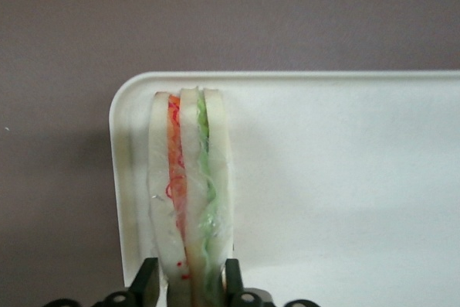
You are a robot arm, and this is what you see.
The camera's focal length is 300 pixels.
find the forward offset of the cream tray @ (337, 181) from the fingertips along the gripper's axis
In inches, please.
Something like 3.2 inches.
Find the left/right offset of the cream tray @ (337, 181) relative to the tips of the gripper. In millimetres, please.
Best guess: 110 millimetres to the right.
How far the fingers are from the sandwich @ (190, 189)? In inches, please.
Around 1.9 inches, I'd say.
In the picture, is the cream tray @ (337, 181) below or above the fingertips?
In the picture, the cream tray @ (337, 181) is above the fingertips.
